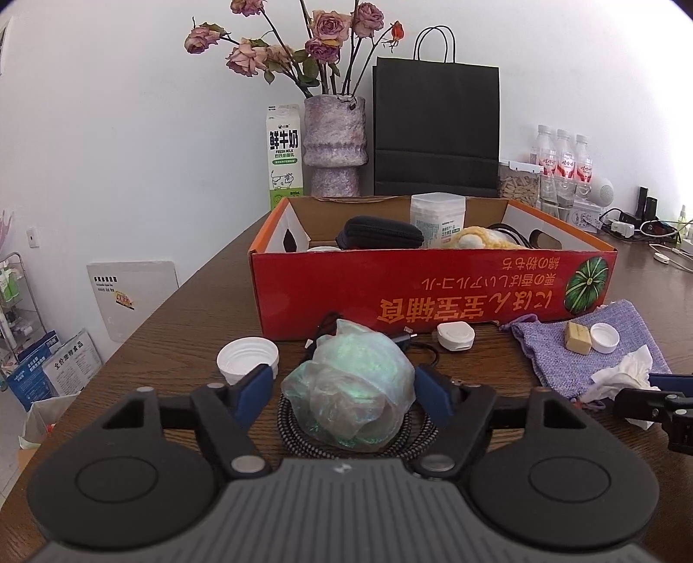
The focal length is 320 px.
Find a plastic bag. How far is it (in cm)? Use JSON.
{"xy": [350, 397], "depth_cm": 13.0}
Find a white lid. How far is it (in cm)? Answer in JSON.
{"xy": [241, 354], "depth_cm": 20.6}
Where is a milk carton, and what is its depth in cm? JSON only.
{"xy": [285, 159], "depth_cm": 63.4}
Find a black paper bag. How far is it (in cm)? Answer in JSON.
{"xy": [436, 114], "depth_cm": 55.9}
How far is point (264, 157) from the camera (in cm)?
72.5
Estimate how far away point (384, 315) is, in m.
0.237
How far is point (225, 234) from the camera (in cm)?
82.0
